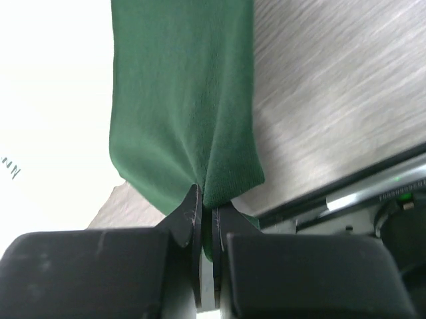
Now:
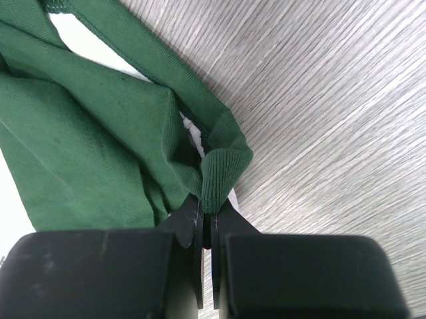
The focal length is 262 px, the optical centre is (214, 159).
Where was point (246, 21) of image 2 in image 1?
out of view
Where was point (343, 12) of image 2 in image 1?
out of view
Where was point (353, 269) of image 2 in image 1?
on the gripper
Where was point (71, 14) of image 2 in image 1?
out of view
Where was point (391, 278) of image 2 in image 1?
on the gripper
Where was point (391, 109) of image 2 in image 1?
out of view
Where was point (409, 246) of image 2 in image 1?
out of view
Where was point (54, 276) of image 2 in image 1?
on the gripper
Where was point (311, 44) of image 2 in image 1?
out of view
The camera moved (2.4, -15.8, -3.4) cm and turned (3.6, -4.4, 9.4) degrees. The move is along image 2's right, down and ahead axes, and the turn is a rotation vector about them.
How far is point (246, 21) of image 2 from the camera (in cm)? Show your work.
Same point in image 1: out of view, so can't triangulate
Depth ≈ 12.2 cm
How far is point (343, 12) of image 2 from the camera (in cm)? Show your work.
Same point in image 1: out of view, so can't triangulate
Depth ≈ 10.9 cm
